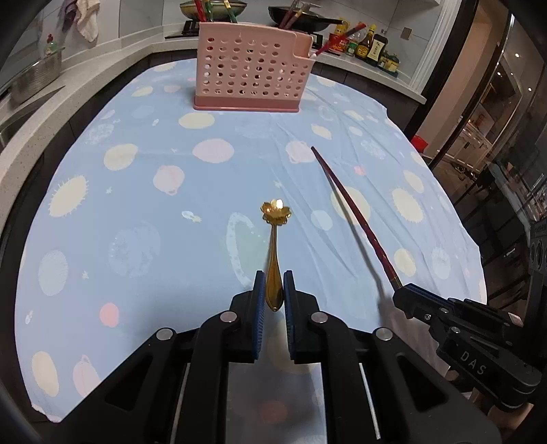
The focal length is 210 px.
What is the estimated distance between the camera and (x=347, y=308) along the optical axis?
6.24 inches

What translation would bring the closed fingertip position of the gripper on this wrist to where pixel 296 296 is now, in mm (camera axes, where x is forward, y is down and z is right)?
(-34, 1, 11)

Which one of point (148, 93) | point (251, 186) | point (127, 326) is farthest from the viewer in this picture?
point (148, 93)

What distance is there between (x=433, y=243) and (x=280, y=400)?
265 mm

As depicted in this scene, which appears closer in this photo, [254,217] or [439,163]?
[254,217]

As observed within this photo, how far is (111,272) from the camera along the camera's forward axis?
13.1 centimetres

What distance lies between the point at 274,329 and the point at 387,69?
1398mm

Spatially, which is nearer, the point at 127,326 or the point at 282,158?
the point at 127,326

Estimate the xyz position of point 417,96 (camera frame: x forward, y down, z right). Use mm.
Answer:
(768, -663, 758)

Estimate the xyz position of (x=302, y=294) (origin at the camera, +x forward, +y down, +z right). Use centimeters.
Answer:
(9.8, 3.6, 1.4)

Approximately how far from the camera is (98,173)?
0.588 feet

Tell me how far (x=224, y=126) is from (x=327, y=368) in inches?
11.40

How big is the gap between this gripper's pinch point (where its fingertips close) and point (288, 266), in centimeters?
4.2

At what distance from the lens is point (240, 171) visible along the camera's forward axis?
220 millimetres

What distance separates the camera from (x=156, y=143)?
22.2cm

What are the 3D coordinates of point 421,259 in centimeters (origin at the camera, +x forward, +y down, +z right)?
(20.7, 4.6, 17.9)

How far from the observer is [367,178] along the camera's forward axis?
0.268 meters

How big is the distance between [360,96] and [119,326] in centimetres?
70.4

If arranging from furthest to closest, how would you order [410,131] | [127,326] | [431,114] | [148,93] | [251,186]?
1. [431,114]
2. [410,131]
3. [148,93]
4. [251,186]
5. [127,326]

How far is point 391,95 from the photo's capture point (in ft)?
2.583

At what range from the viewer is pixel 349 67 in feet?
2.161

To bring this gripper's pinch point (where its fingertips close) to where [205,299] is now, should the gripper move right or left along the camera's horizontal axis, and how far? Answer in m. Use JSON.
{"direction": "left", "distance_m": 0.050}

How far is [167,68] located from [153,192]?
44.0cm

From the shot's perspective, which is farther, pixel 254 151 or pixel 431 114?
pixel 431 114

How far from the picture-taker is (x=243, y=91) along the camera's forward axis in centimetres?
28.2

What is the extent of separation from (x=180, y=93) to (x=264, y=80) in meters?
0.164

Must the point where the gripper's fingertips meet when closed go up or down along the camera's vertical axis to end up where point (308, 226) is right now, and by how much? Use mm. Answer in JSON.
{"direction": "up", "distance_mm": 30}
